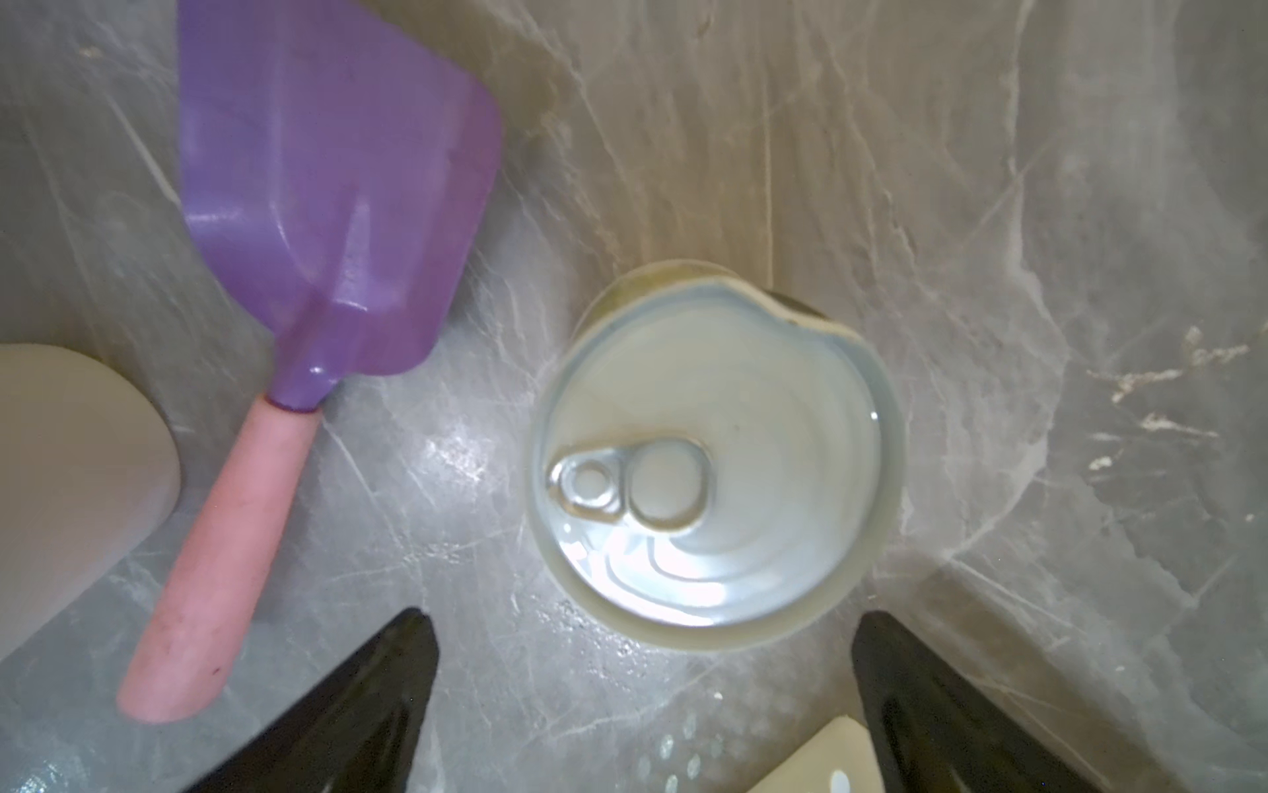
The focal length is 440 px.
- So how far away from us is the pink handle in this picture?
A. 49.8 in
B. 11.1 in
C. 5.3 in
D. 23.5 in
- C
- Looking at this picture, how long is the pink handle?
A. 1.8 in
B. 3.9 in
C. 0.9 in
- B
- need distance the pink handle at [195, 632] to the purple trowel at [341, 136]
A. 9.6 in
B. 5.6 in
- B
